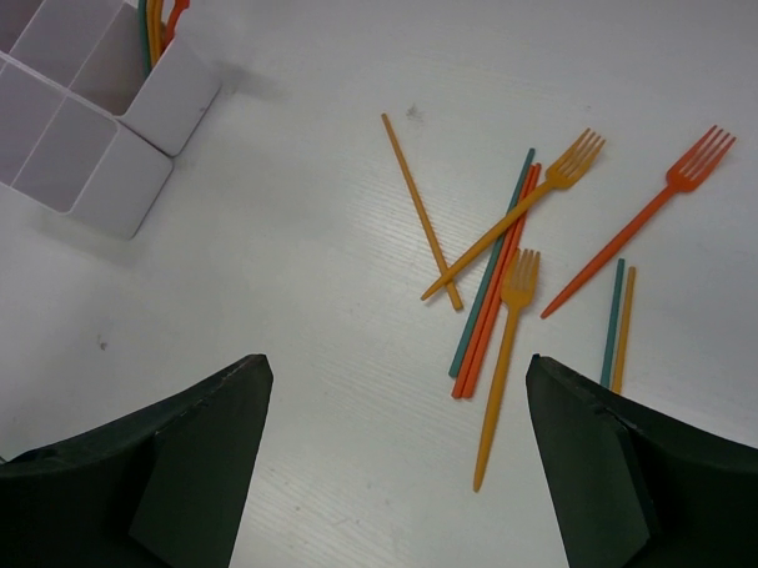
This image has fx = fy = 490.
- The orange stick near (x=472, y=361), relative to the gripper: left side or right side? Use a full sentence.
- The lateral correction needed for the orange stick near (x=472, y=361) is to the right.
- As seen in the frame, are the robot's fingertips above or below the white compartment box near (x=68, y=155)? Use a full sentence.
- In the frame, the robot's fingertips are below the white compartment box near (x=68, y=155).
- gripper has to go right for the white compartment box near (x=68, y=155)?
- Nope
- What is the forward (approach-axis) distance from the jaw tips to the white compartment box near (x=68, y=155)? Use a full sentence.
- The forward offset of the white compartment box near (x=68, y=155) from the gripper's fingertips along the gripper's pointing direction is 29.6 cm.
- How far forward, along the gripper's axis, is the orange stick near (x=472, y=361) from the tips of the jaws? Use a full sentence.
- Counting only the direction the gripper points, the orange stick near (x=472, y=361) is ahead of the jaw tips by 11.7 cm.
